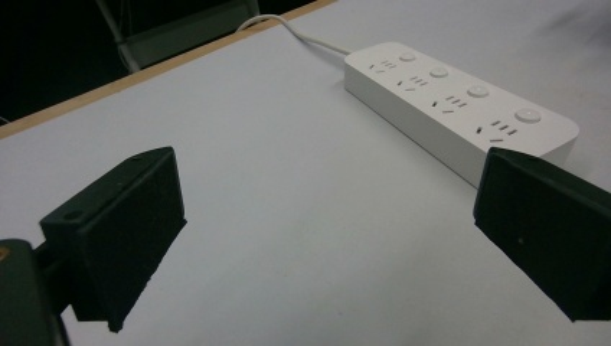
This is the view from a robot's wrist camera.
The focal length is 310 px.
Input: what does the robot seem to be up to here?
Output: maybe reaching for a power strip
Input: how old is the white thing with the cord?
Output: can't tell from the photo
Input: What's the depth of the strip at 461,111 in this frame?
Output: Approximately 9.1 in.
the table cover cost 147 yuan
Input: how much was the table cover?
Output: 147 yuan
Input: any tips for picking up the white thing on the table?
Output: grip it by the sides of its body and don't yank the cord.
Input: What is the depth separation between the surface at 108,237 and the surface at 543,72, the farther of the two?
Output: Roughly 9.7 in farther from the camera.
